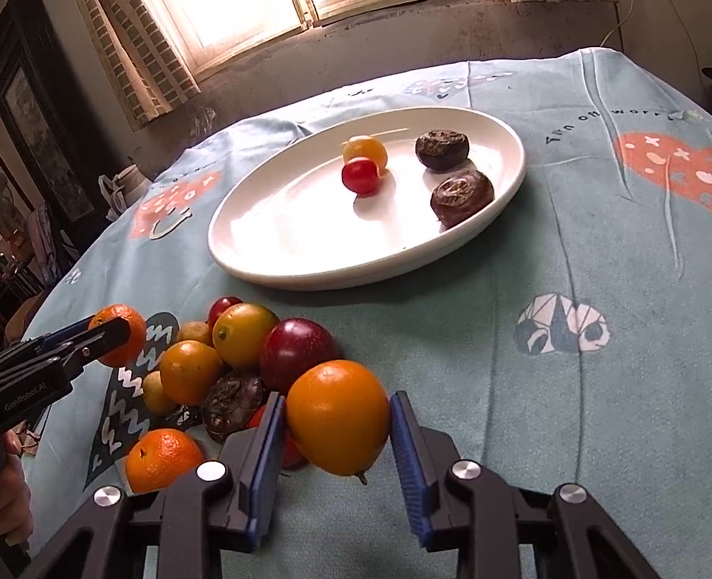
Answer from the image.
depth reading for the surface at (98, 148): 126.3 centimetres
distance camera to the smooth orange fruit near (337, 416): 10.3 centimetres
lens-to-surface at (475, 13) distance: 75.9 centimetres
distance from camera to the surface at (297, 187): 33.9 centimetres
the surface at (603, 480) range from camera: 9.4 centimetres
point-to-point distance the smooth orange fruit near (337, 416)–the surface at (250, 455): 2.9 centimetres
